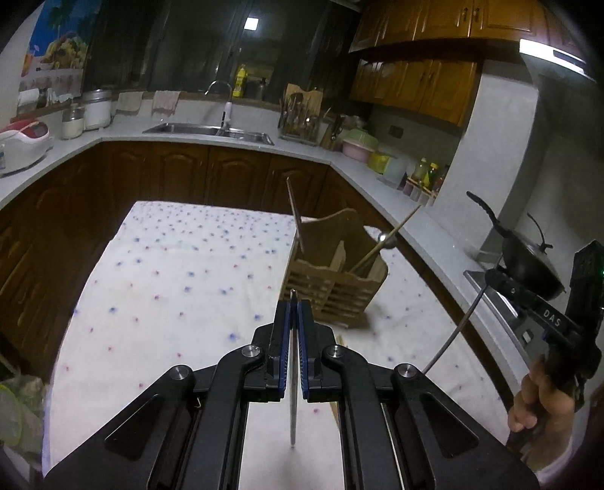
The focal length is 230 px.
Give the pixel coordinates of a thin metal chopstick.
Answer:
[293, 381]

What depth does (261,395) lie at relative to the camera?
0.06 m

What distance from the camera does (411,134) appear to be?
52.19 inches

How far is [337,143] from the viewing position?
5.418 feet

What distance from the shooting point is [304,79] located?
60.15 inches

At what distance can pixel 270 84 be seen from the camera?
1.51m

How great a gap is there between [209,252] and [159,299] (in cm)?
15.6

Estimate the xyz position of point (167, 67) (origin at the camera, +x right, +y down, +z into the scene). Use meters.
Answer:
(-0.977, -1.429, 1.230)

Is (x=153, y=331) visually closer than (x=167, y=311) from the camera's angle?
Yes

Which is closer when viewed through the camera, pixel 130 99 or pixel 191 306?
pixel 191 306

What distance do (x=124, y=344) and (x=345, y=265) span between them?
1.204 ft

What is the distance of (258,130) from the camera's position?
1577mm

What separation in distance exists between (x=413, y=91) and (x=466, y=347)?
49.03 inches

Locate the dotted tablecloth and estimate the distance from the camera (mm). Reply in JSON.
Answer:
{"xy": [181, 271], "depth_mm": 391}

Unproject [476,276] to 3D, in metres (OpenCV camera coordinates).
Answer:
(0.575, 0.088, 0.549)

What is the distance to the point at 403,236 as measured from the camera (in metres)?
0.72

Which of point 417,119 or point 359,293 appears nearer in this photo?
point 359,293

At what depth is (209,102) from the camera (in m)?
1.39

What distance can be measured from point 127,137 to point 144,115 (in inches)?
21.80
